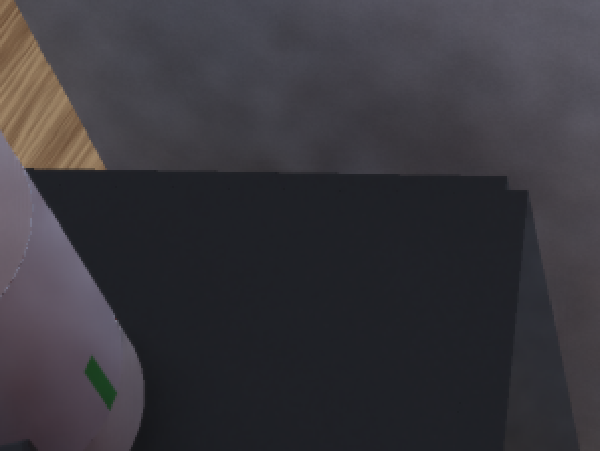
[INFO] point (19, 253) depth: 30.3 cm.
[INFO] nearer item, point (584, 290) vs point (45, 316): Point (45, 316).
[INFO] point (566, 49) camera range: 41.8 cm.
